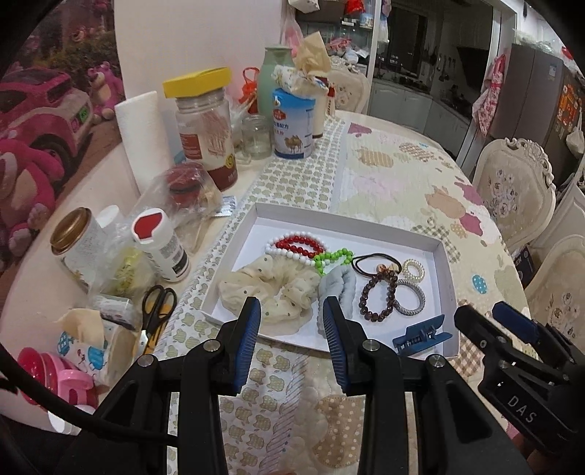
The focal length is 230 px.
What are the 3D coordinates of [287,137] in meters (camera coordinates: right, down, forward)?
(-0.012, -0.256, 0.492)

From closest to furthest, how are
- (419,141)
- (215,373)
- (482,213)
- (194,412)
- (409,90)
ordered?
(194,412) → (215,373) → (482,213) → (419,141) → (409,90)

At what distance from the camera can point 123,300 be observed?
0.23 m

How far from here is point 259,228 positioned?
0.38 meters

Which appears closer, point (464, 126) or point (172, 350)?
point (172, 350)

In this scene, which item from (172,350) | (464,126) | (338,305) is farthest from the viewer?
(464,126)

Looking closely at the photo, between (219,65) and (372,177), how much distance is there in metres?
0.55

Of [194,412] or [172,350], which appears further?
[172,350]

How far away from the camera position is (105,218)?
0.874 feet

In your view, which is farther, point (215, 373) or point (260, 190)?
point (260, 190)

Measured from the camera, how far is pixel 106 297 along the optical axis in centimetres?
22.6

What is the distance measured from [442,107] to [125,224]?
3.28 meters

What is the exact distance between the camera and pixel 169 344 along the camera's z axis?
24.1 cm

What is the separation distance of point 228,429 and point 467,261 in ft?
1.57

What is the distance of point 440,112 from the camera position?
2068 mm

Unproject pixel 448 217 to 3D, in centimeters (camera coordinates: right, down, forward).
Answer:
(35.6, -6.3, 42.1)

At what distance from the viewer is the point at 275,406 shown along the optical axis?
20.7cm

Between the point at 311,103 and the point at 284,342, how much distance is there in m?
0.48

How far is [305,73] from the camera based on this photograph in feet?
1.20

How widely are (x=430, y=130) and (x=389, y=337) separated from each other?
331.5 cm

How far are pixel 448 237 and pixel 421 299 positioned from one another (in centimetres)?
18.2

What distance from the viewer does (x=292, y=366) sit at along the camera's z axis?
0.24 metres

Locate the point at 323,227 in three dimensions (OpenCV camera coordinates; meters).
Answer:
(0.051, -0.030, 0.378)
